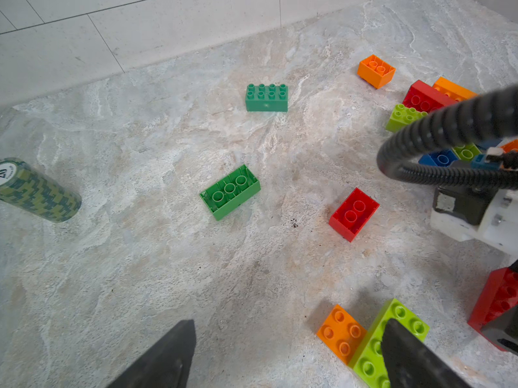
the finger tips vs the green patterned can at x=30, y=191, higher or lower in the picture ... lower
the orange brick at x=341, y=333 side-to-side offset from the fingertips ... 1.8 inches right
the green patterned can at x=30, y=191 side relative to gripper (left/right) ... left
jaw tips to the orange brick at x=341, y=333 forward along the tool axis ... 2.2 inches
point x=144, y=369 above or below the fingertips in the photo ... below
